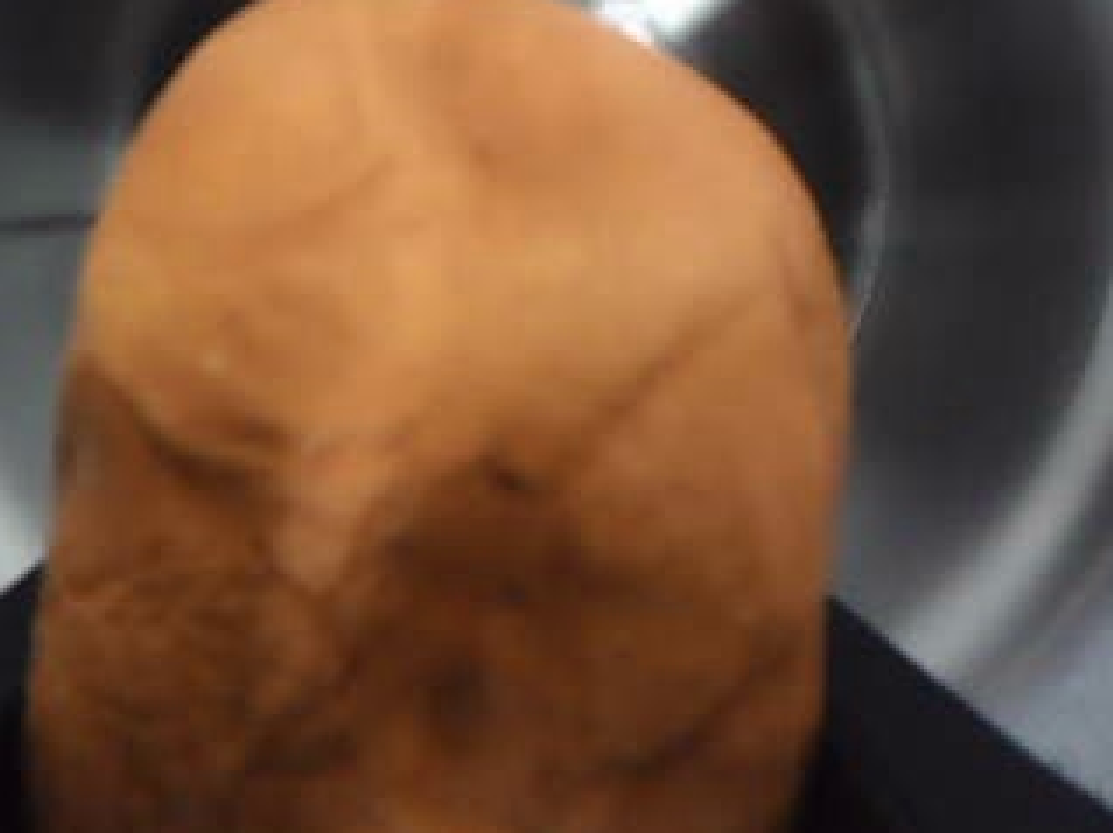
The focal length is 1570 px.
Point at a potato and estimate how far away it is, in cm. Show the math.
Location: (446, 491)
Edge pixels: (58, 494), (827, 570)
Size in the image = sqrt((827 - 58)^2 + (570 - 494)^2) = 773 px
Physical size ≈ 4.5 cm
Distance from the camera = focal length * physical size / size in the image = 1570 * 4.5 / 773 = 9.1 cm
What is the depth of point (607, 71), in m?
0.098
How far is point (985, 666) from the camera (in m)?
0.161
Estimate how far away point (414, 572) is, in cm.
8.5
